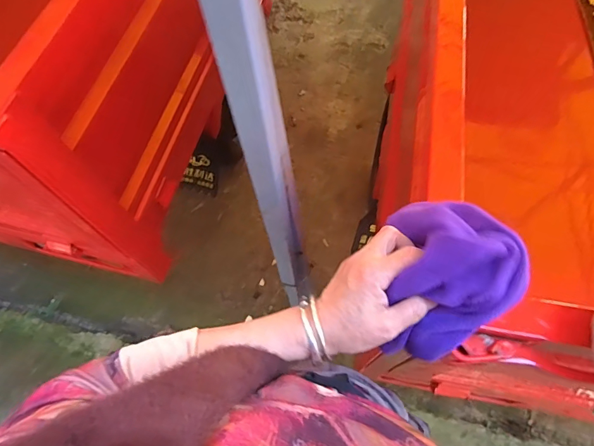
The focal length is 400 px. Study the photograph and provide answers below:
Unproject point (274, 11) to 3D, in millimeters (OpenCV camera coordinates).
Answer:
(-106, -1022, 1961)

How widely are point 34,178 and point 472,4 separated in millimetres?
2474

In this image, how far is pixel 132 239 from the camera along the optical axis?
0.866 m

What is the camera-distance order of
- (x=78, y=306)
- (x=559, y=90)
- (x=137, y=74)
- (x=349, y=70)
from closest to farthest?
(x=137, y=74), (x=78, y=306), (x=349, y=70), (x=559, y=90)

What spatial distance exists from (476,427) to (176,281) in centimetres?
103.3

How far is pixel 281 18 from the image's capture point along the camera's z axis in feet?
6.349

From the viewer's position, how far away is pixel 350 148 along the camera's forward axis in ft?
5.327

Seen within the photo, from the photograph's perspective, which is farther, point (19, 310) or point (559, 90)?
point (559, 90)

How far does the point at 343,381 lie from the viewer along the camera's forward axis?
1.309ft

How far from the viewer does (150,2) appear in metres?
0.732

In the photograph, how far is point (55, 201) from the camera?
67.0 centimetres

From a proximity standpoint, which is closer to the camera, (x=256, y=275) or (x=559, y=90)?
(x=256, y=275)

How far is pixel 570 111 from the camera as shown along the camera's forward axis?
2.241 m

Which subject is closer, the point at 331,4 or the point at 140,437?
the point at 140,437

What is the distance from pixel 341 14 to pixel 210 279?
1.392 m

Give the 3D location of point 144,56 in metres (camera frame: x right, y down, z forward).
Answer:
(-0.301, -0.329, 0.803)

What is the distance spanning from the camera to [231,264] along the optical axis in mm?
1416

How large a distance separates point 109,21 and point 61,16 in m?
0.105

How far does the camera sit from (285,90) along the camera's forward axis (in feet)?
5.675

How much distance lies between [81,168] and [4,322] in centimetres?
95.4

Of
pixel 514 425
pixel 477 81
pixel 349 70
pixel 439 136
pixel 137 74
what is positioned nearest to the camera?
pixel 439 136

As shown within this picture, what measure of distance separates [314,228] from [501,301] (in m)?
1.213

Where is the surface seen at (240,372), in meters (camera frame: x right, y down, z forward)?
(-0.040, 0.107, 0.292)
